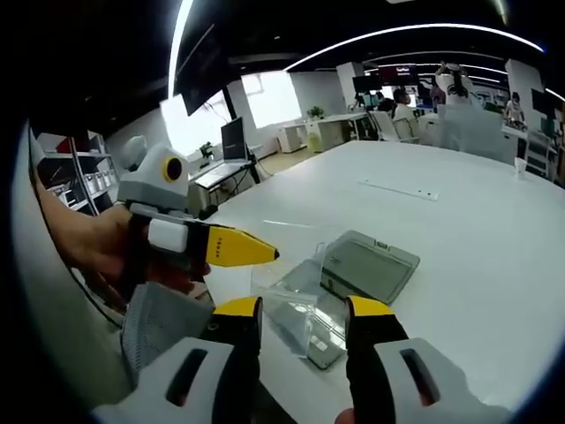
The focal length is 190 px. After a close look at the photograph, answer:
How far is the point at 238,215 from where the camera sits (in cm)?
66.7

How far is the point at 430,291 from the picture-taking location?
0.231m

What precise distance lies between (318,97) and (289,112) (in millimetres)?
1242

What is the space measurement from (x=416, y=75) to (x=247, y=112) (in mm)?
4072

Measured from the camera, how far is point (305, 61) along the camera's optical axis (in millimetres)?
4301

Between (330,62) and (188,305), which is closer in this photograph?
(188,305)

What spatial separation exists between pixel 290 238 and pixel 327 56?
6306 mm

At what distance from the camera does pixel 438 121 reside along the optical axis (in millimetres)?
812

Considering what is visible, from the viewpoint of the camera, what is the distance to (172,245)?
106 mm

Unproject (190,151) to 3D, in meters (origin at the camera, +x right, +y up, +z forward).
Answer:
(-2.501, 1.478, 3.648)

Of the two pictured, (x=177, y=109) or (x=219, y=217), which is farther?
(x=177, y=109)

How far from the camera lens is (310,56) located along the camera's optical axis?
3.781 metres

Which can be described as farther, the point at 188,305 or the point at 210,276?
the point at 210,276

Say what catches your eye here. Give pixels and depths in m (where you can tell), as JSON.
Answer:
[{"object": "tabletop", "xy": [477, 238]}, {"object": "fixture", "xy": [367, 265], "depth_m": 0.305}]

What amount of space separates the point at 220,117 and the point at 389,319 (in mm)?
4750

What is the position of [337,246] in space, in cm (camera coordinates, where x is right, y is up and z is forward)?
(8.0, -6.4, 35.9)

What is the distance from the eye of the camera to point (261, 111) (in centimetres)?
448.2

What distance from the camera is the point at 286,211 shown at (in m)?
0.590
